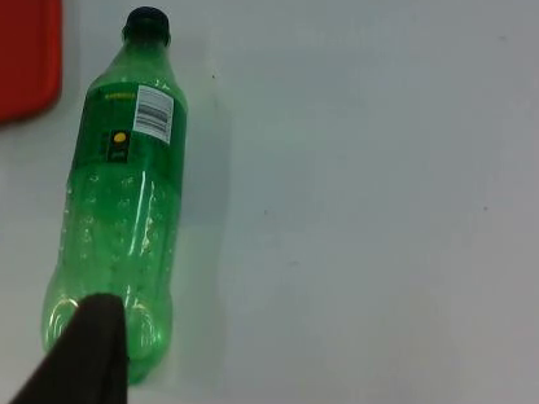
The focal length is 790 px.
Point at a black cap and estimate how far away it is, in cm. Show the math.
Pixel: (147, 26)
Edge pixels: (127, 22), (169, 27)
Span in pixels = √((169 − 127)² + (27 − 22)²) = 42 px
Real span ≈ 2.8 cm
Distance = focal length × real span / span in pixels = 790 × 2.8 / 42 = 52.7 cm
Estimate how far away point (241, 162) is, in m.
0.484
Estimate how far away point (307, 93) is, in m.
0.517
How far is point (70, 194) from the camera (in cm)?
41.8
